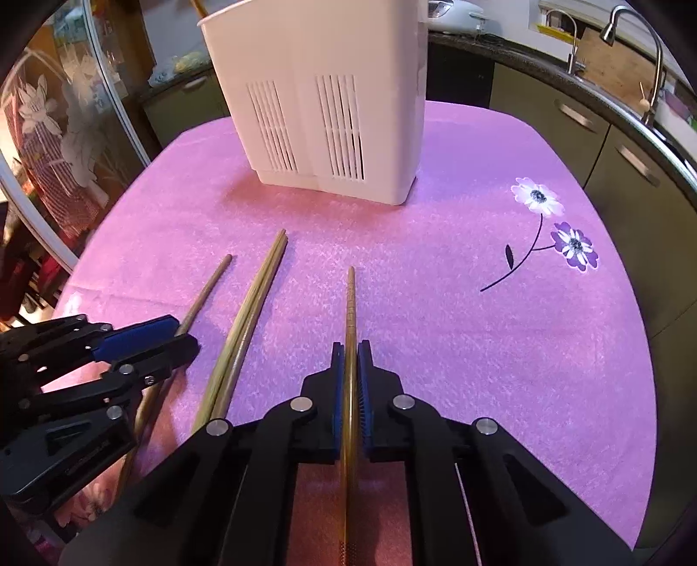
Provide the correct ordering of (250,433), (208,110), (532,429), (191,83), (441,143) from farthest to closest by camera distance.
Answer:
(208,110), (191,83), (441,143), (532,429), (250,433)

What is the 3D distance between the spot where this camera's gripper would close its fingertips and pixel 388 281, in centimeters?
5.2

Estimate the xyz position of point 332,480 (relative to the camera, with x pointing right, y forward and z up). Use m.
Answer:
(-0.006, 0.099, -0.087)

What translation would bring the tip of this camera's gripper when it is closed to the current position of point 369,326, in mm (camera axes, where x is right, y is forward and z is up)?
(11, 10, 16)

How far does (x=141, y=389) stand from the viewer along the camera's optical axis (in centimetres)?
9.2

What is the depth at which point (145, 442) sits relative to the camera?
107 millimetres

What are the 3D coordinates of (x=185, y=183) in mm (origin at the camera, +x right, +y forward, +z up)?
(-182, 249, 119)

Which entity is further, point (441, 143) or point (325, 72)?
point (441, 143)

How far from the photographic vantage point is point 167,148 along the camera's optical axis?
33.6 cm

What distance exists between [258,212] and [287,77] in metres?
0.108

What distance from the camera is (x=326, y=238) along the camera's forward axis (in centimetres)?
17.5

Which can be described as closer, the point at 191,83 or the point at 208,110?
the point at 191,83

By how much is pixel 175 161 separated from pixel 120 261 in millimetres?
180

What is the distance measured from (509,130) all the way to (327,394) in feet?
1.213

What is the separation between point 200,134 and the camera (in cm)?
33.6

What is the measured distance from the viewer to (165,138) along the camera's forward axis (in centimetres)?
104.8

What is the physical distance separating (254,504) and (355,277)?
0.129 meters

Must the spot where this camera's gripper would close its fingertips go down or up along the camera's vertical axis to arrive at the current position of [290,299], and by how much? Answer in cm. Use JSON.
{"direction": "up", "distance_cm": 3.0}

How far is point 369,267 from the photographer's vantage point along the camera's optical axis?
0.523 ft

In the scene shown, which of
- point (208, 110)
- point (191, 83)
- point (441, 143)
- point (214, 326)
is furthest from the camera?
point (208, 110)

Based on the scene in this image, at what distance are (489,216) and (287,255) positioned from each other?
148mm

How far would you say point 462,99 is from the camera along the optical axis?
28.13 inches

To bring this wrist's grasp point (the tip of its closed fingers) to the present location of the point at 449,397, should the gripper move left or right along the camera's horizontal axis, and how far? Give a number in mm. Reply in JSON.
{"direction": "right", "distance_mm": 49}

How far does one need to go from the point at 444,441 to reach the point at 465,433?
1.4 centimetres

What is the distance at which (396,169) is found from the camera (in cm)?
15.7

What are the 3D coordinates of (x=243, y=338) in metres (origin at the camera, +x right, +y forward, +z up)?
(-0.056, 0.138, -0.028)

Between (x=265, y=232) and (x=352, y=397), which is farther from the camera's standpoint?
(x=265, y=232)
